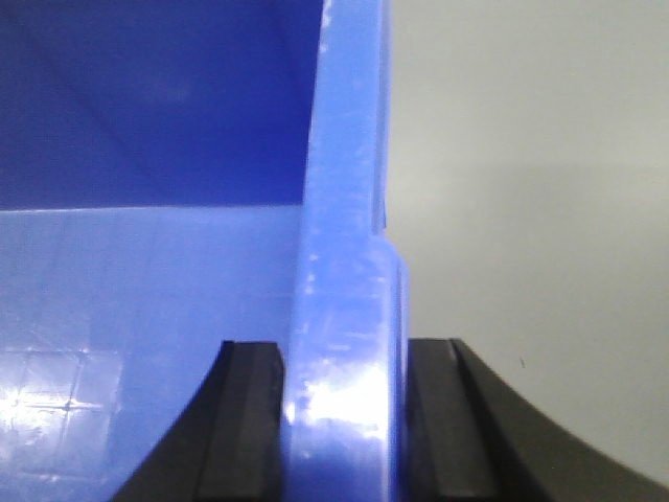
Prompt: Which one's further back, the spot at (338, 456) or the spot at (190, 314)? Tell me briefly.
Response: The spot at (190, 314) is the more distant one.

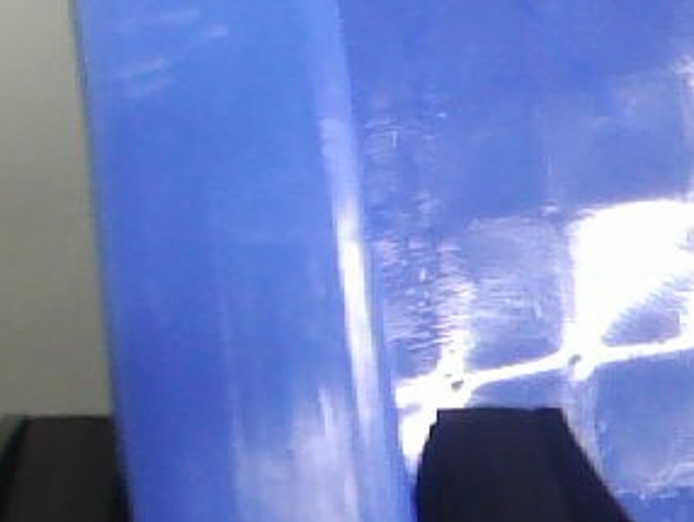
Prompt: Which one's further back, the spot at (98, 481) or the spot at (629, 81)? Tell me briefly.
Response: The spot at (629, 81) is the more distant one.

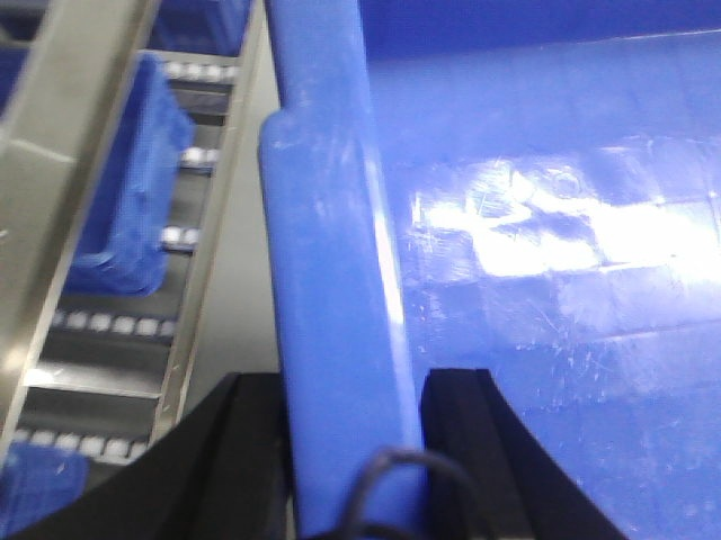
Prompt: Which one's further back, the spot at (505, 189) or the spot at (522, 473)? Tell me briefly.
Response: The spot at (505, 189) is the more distant one.

